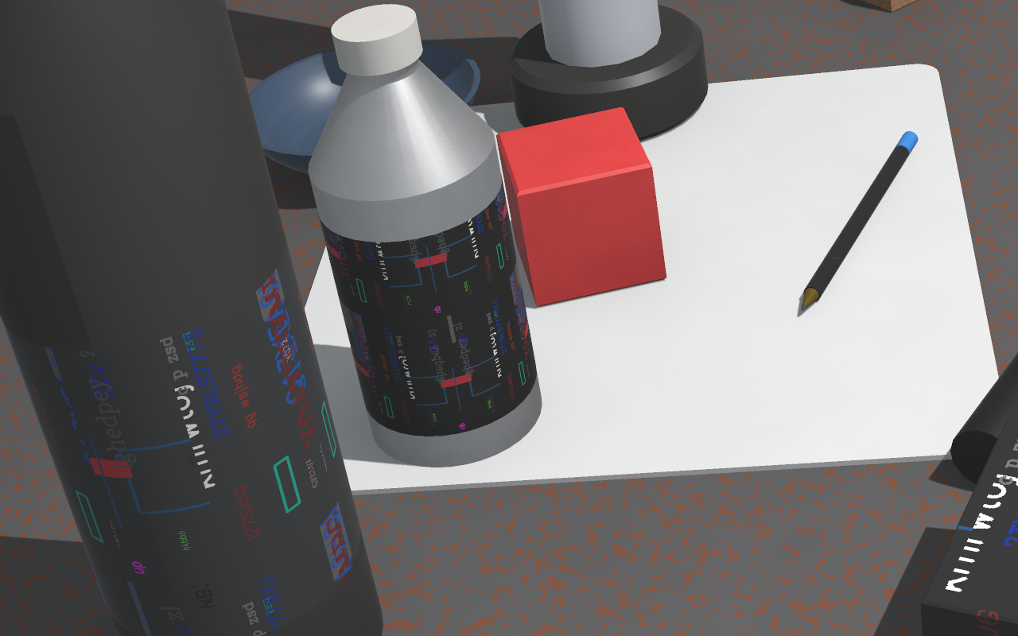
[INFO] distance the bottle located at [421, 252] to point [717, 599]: 16 centimetres
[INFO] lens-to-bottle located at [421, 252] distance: 67 centimetres
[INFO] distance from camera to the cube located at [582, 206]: 78 centimetres
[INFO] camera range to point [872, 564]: 64 centimetres
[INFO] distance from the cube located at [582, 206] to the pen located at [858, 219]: 12 centimetres
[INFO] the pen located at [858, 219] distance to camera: 81 centimetres
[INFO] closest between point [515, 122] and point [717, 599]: point [717, 599]
